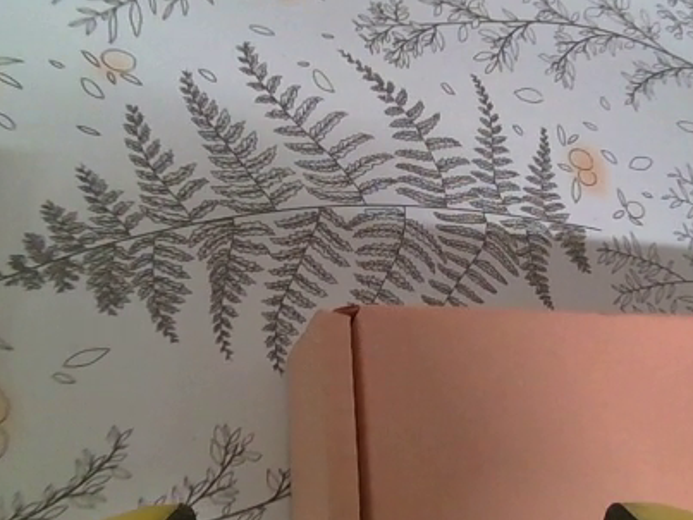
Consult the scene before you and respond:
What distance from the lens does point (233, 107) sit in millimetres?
184

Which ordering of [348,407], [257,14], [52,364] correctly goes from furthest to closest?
[257,14], [52,364], [348,407]

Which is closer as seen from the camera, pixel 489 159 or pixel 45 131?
pixel 45 131

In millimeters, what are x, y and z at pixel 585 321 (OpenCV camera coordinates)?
(51, 13, 141)

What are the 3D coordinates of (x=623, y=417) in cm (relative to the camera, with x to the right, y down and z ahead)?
(5.8, 3.3, 13.4)

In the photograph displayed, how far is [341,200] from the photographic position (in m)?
0.183

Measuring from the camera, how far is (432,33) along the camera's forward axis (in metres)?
0.215

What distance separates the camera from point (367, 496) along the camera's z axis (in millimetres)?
114

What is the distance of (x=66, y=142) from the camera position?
6.57 inches

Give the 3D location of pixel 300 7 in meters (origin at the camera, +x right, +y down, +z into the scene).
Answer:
(-0.013, -0.074, 0.203)

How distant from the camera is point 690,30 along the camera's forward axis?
256 mm

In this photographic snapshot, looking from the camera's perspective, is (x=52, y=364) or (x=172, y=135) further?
(x=172, y=135)

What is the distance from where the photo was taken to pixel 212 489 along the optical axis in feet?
0.482

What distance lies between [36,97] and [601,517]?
15.9 centimetres

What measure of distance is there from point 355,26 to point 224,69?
45 millimetres

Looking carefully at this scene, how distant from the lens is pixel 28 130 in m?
0.165

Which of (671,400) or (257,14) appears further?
(257,14)

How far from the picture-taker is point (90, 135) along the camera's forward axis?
6.66 inches

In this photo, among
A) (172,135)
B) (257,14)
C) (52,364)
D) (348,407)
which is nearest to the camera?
(348,407)

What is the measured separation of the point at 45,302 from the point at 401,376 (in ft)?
0.270

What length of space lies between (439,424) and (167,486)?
0.063 metres
